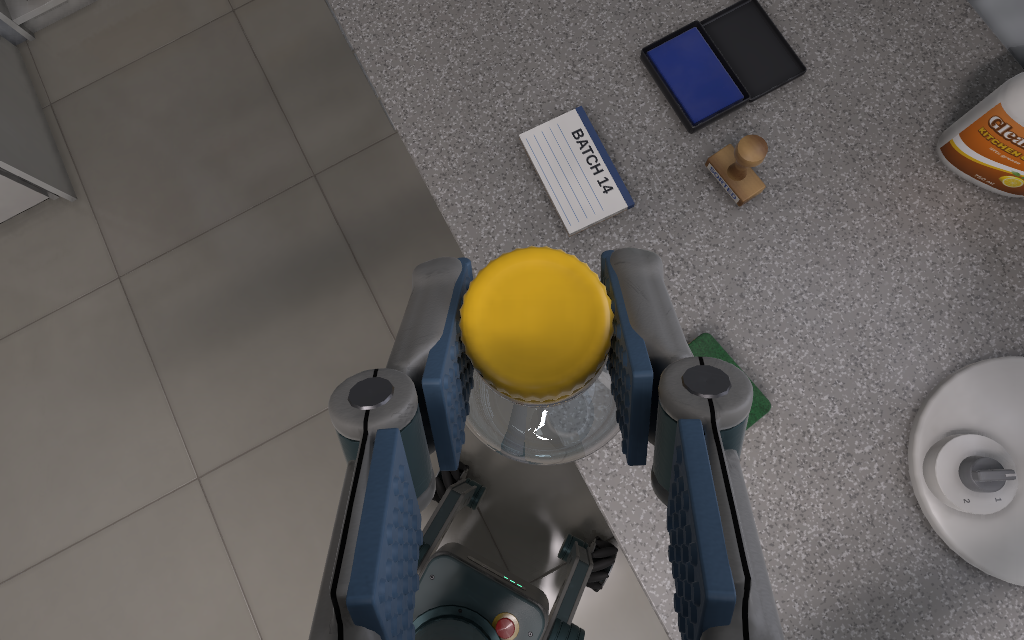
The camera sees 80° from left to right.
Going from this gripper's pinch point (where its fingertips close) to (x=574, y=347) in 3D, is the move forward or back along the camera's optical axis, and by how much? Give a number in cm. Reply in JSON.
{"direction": "back", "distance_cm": 1.8}

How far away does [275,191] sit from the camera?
169.1cm

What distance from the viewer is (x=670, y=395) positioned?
0.323ft

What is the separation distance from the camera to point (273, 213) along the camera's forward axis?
5.507 ft

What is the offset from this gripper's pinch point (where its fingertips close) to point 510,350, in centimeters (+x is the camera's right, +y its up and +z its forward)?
(-0.6, -0.3, -1.7)

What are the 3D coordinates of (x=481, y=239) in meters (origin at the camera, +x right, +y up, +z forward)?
(-0.033, 0.087, 0.660)

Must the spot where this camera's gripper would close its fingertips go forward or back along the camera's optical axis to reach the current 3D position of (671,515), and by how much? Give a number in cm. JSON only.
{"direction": "back", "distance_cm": 3.7}

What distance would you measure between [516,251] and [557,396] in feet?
0.10

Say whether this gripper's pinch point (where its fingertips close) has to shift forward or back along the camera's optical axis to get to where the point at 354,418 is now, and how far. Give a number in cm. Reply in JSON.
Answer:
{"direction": "back", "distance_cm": 3.7}

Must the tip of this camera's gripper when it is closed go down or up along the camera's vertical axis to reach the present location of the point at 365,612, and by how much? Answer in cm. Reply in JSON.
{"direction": "down", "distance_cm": 3.3}

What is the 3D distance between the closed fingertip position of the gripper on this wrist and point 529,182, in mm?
554

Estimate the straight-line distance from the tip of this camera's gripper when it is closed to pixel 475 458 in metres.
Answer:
1.42

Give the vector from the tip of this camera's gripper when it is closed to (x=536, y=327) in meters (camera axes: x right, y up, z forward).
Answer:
(-0.001, 0.001, -0.017)

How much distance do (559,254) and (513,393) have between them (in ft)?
0.10

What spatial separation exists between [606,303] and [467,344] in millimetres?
28

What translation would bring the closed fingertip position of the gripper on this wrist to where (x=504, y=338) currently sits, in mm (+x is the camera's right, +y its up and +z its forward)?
(-7, -1, -17)

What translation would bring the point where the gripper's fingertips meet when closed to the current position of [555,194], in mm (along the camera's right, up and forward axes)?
(41, 137, 517)

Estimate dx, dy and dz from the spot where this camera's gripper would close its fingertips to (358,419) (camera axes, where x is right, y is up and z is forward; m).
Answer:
(-0.031, -0.013, -0.037)

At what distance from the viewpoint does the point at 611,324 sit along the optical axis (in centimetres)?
12.0

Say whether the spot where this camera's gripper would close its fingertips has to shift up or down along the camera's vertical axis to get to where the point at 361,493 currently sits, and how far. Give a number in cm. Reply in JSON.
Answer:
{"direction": "down", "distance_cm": 2.2}
